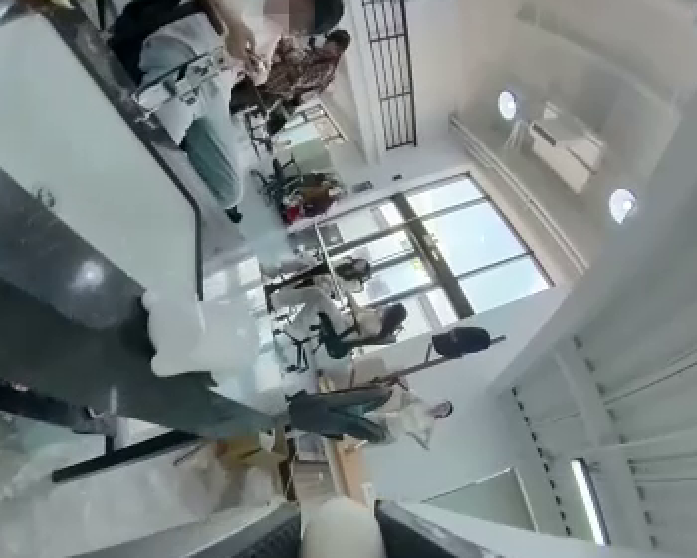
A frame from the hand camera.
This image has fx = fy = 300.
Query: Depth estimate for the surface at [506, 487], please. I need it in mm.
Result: 3215 mm
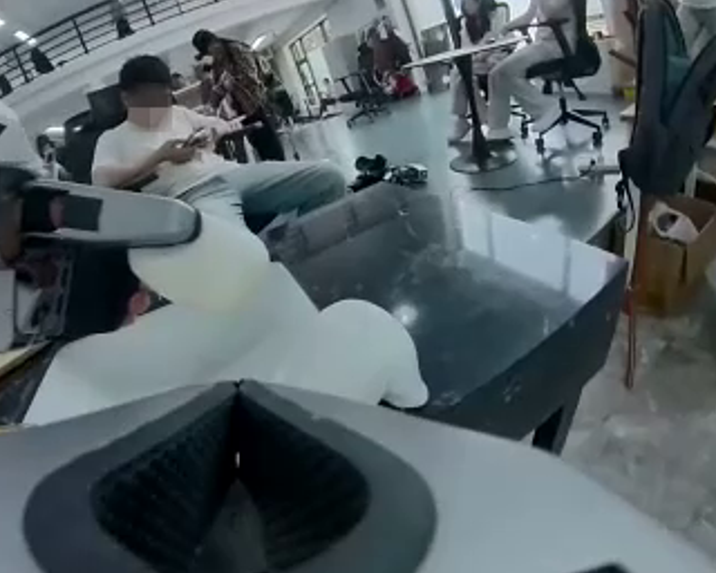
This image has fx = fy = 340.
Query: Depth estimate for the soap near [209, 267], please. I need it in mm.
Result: 178 mm
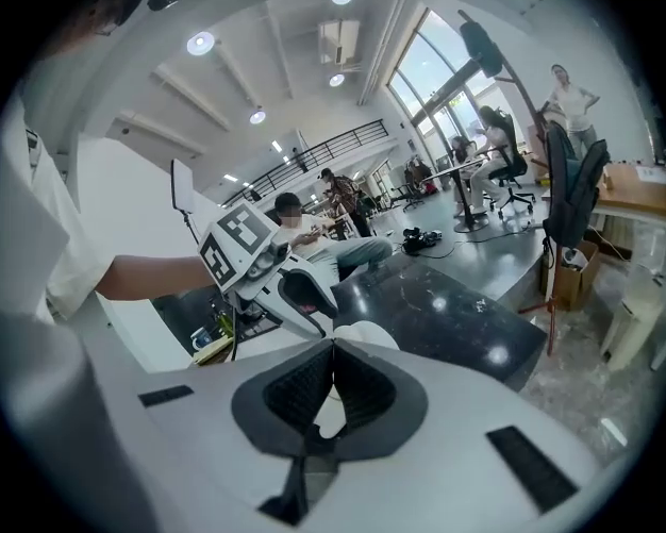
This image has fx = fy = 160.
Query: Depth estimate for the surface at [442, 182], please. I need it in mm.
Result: 4085 mm
